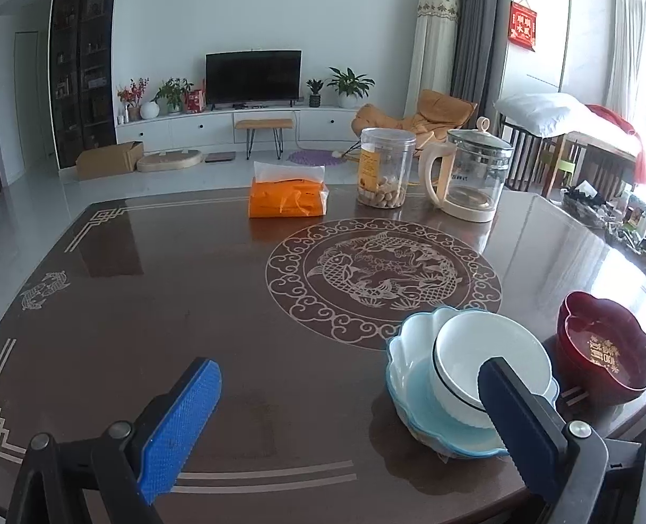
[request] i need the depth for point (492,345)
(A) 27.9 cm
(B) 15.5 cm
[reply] A
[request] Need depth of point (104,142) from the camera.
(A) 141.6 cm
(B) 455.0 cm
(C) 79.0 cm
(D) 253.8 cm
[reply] D
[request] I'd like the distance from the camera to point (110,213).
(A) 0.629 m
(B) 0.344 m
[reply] A
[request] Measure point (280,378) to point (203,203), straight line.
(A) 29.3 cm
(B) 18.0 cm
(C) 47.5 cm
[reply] C
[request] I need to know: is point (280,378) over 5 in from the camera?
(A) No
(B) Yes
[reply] B
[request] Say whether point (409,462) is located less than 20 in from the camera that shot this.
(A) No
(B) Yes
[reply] B
